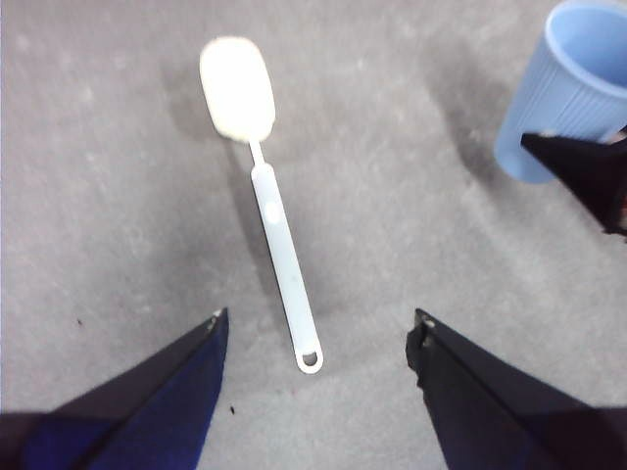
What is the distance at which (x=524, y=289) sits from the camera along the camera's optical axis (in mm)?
379

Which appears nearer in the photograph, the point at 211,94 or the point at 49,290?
the point at 49,290

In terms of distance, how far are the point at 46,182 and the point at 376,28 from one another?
0.352m

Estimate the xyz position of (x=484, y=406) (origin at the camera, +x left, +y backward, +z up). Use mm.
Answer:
(-33, -90, -34)

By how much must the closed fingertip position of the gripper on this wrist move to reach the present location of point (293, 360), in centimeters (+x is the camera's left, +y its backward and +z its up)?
(2.0, -19.3, -6.5)

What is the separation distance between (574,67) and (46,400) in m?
0.391

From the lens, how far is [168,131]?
38.9cm

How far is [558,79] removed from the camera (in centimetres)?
27.5

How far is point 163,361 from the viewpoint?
98mm

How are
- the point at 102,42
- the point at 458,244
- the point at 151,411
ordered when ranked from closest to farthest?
the point at 151,411 → the point at 458,244 → the point at 102,42

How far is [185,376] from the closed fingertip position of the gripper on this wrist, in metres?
0.045

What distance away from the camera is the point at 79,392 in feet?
0.976

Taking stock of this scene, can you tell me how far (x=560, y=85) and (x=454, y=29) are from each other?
25.7cm

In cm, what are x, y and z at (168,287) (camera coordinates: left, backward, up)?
(11.4, -33.4, -3.9)

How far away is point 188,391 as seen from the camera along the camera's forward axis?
10.2cm

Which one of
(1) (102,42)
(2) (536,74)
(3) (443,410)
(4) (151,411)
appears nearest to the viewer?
(4) (151,411)

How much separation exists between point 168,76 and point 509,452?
41.8cm

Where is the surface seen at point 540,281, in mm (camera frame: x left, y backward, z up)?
(-188, -384, -39)

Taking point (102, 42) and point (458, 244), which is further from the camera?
point (102, 42)

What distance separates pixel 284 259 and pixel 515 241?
209mm

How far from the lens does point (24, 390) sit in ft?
0.961

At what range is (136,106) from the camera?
395mm

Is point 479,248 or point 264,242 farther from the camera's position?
point 479,248

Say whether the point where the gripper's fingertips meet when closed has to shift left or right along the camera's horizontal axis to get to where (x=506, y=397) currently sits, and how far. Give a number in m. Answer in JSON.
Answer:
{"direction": "right", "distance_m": 0.035}

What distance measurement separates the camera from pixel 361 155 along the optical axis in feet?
1.345

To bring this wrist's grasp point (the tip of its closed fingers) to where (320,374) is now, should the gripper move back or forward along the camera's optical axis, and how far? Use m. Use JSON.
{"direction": "forward", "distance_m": 0.193}

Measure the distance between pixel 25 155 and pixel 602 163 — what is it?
1.375 feet
